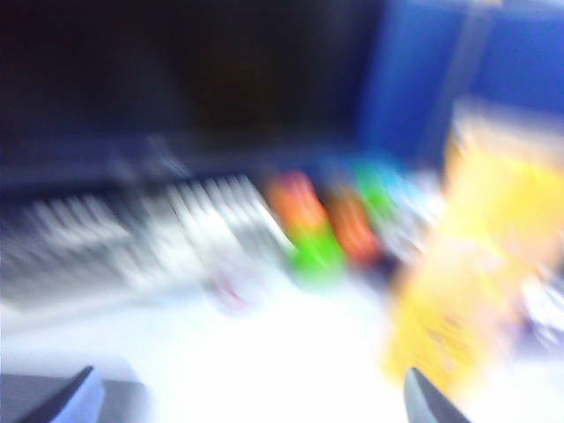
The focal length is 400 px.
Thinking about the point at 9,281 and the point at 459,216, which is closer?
the point at 459,216

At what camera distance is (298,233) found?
0.560 metres

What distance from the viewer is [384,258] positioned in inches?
23.04

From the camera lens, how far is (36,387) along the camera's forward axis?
0.344m

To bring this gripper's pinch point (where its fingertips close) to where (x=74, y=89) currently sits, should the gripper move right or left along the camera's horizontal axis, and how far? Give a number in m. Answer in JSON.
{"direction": "left", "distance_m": 0.204}

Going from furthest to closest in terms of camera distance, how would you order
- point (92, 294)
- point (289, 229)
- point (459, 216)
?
point (289, 229) > point (92, 294) > point (459, 216)

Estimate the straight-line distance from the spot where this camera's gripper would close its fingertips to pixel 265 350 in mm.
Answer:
369

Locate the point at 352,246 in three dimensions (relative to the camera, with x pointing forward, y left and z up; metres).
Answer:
(0.573, -0.090, -0.048)

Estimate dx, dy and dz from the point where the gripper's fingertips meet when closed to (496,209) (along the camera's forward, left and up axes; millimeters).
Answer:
(221, -172, 40)

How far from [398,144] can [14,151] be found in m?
0.750

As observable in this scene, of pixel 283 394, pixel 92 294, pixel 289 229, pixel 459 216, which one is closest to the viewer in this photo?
pixel 459 216

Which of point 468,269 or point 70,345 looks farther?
point 70,345

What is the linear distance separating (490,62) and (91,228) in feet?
2.609

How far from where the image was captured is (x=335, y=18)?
51.7cm

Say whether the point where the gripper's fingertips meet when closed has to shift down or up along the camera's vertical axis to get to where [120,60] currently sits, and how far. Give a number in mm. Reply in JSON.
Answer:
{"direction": "up", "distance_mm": 192}

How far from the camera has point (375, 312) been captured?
20.68 inches

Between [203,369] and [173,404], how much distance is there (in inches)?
1.82

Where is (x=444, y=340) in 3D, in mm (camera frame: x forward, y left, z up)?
(385, -148, -123)

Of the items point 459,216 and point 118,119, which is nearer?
point 459,216

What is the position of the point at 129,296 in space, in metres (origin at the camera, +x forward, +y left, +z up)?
(0.491, 0.195, -0.103)

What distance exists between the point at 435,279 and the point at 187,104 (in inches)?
13.02

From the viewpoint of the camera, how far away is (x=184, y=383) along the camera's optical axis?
39.5cm

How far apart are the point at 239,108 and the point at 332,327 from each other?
297 mm

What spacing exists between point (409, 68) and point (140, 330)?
69.4 cm

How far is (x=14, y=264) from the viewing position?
45.4cm

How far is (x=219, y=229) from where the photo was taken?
55.9cm

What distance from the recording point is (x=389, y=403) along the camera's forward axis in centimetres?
40.7
